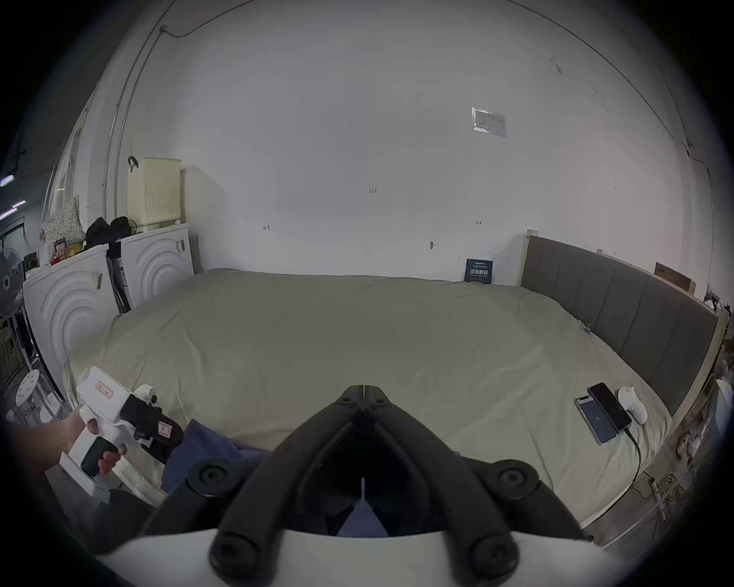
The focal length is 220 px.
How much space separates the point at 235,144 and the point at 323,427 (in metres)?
1.620

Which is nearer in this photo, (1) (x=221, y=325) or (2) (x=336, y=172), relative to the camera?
(1) (x=221, y=325)

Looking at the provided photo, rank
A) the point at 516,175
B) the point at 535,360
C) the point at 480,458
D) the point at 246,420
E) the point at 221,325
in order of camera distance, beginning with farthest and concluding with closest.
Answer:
the point at 516,175, the point at 221,325, the point at 535,360, the point at 246,420, the point at 480,458

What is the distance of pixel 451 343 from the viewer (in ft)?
1.832

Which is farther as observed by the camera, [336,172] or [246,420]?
[336,172]

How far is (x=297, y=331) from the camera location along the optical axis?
59.9cm

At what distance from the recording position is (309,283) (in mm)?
1019

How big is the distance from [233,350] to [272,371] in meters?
0.147

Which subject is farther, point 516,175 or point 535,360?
point 516,175

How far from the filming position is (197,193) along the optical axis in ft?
3.734

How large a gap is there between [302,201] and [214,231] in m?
0.702

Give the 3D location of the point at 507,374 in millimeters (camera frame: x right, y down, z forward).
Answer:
(333, 192, 424)

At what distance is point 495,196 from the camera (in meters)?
1.020

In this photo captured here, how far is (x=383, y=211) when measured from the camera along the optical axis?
1119 mm

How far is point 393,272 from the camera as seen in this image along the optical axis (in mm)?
1226

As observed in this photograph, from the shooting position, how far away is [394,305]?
80.0 centimetres

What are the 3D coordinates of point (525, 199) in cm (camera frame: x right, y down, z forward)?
(94.7, -56.7, 99.6)

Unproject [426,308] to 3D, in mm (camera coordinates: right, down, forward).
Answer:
(216, 55, 776)

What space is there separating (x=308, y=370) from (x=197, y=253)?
149.7 cm

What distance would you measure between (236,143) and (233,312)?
115.1 cm

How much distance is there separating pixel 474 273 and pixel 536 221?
0.549 metres

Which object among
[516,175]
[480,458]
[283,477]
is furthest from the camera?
[516,175]

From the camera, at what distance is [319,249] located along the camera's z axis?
1217 mm
